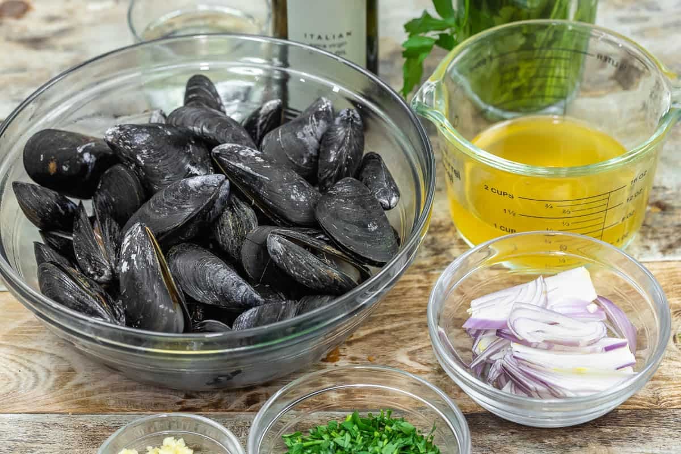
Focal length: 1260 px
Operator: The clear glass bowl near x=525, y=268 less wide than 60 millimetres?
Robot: no
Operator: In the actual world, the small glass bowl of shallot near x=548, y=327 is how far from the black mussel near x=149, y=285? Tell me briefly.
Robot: ~210 millimetres
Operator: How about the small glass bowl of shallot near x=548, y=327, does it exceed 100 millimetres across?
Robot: yes
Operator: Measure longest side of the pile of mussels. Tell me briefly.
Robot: Roughly 198 millimetres.
